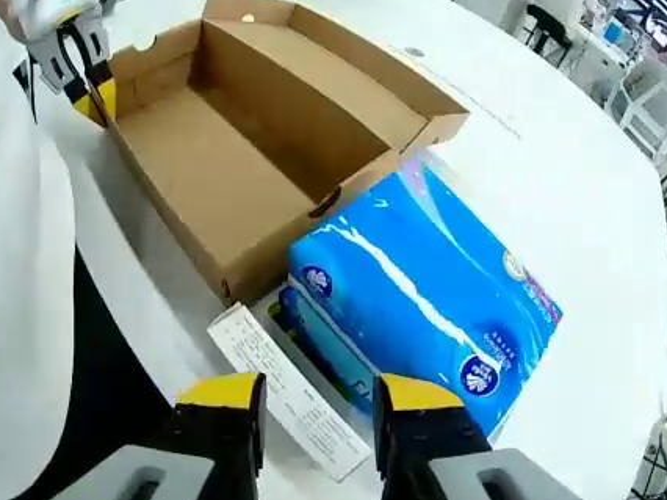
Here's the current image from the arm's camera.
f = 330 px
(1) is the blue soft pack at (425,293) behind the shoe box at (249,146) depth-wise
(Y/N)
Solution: N
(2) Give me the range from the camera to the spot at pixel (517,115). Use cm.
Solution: I'd say 48.7 cm.
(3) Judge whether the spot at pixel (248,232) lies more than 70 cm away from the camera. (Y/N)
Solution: N
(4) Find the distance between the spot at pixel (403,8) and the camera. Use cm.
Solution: 66.1 cm, roughly.
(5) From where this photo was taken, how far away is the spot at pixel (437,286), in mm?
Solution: It's roughly 151 mm from the lens.
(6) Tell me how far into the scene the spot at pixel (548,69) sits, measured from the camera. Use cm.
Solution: Close to 70.5 cm.
